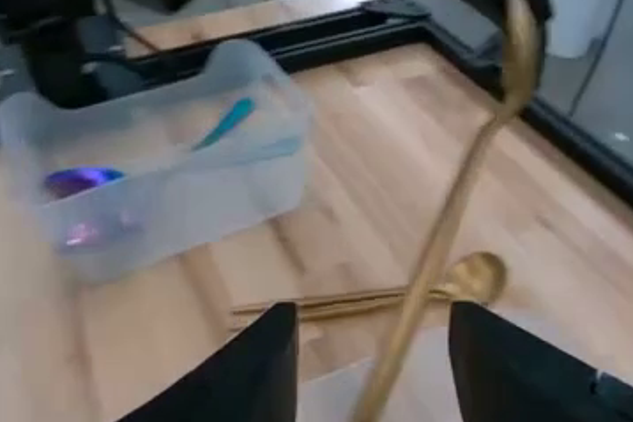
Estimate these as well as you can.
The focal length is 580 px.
the gold utensil seen at column 522, row 36 depth from viewpoint (centimetres): 16.4
left or right from the gripper to the gold utensil seen at column 522, row 36: right
wrist image vertical delta from the gripper's centerline to the gold utensil seen at column 522, row 36 (centimetres; count down as positive): -4.9
